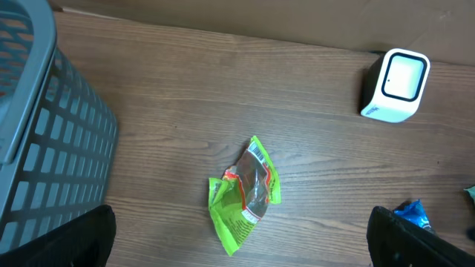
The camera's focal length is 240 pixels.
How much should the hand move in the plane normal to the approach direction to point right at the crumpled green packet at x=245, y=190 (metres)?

0.011 right / 0.191 down

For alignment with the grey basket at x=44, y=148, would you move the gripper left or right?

left

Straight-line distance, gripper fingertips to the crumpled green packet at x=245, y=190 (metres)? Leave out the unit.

0.316

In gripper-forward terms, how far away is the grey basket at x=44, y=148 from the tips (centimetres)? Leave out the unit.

15.1

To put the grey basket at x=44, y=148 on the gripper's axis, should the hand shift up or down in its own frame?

down

